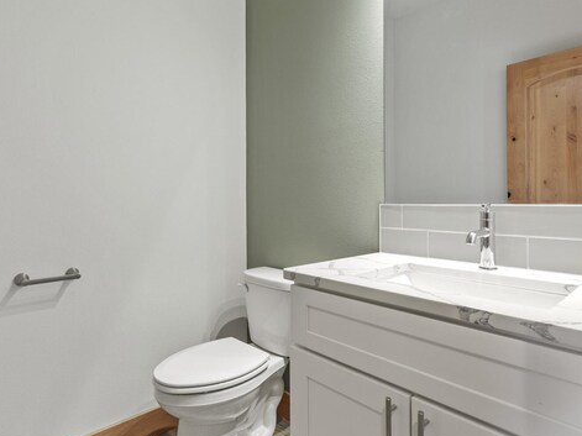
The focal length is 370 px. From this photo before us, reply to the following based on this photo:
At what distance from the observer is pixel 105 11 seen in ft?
4.80

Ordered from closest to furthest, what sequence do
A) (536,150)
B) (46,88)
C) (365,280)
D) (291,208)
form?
(365,280), (536,150), (46,88), (291,208)

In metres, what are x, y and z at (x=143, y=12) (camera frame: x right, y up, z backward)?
(-0.65, 0.90, -1.58)

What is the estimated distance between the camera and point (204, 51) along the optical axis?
5.94 ft

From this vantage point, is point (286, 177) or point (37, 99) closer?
point (37, 99)

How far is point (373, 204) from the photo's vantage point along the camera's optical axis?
1479 millimetres

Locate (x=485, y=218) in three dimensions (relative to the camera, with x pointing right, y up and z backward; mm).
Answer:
(543, 1, -1112)

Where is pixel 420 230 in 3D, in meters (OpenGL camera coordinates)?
(0.44, -0.04, -1.34)

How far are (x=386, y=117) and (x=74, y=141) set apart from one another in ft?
3.97

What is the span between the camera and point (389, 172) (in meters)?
1.45

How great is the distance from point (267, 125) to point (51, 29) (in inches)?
39.2

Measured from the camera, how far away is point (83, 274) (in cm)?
143

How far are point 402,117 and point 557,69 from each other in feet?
1.52

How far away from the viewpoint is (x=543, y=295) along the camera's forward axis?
930 millimetres

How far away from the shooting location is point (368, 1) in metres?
1.47

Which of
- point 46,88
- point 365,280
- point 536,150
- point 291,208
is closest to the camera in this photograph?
point 365,280

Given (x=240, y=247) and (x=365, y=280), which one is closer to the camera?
(x=365, y=280)

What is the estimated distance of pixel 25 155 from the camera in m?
1.28

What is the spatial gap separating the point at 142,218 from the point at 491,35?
1.44 metres

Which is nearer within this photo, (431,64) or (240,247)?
(431,64)

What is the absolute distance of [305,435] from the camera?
3.40 ft

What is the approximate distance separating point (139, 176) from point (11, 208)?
0.49 m

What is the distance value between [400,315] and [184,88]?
56.6 inches
